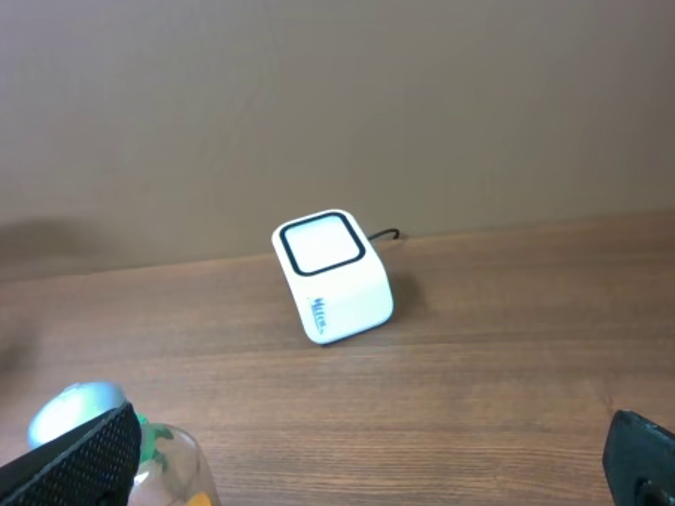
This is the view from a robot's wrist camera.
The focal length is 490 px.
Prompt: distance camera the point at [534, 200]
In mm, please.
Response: I'd estimate 573 millimetres.

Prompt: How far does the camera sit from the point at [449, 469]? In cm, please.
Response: 29.9 centimetres or so.

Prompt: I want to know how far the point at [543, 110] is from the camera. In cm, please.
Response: Looks like 52.3 centimetres.

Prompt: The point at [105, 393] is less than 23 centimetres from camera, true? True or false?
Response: True.

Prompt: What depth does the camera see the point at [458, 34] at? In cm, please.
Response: It's 51.0 centimetres away.

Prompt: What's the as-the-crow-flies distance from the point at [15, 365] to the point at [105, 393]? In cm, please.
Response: Straight line: 47.7 centimetres.

